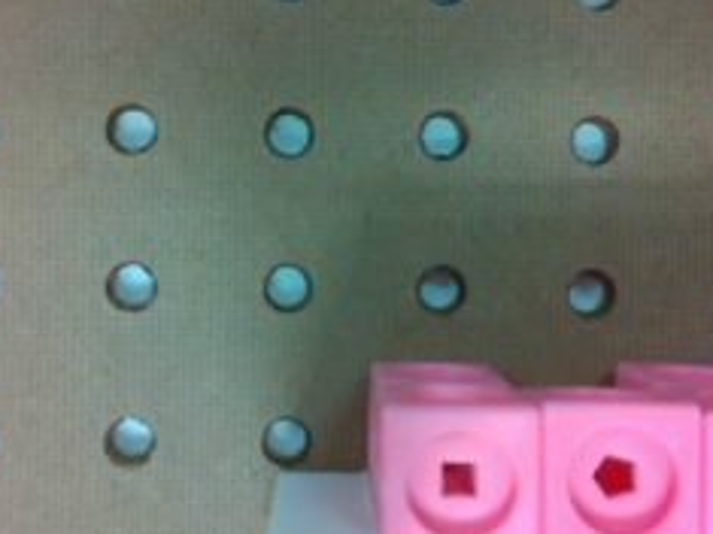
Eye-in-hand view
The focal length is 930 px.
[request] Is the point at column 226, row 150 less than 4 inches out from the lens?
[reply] no
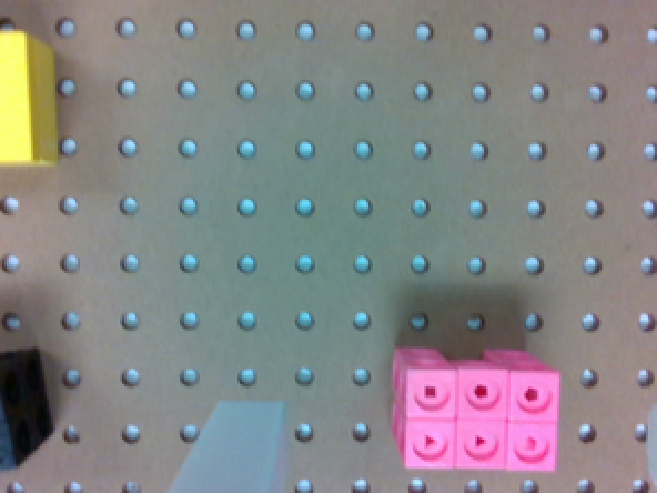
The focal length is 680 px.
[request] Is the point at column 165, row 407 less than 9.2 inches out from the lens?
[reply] no
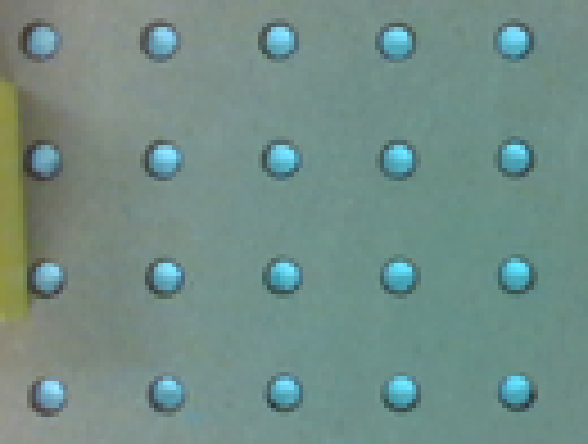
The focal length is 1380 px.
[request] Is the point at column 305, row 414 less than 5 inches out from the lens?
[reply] no
